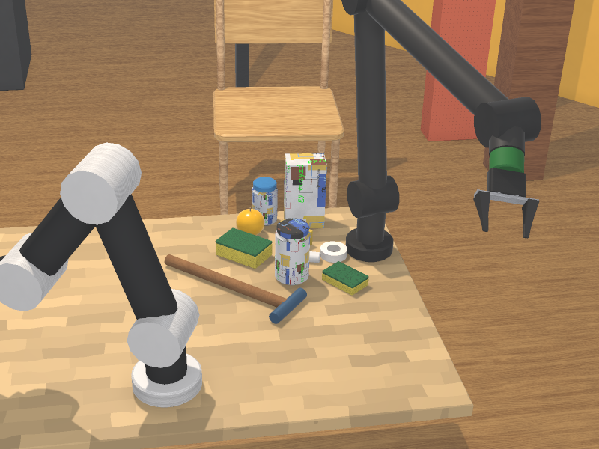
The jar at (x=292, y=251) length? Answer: 0.15 m
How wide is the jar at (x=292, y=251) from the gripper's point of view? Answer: 0.08 m
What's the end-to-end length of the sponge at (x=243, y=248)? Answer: 0.12 m
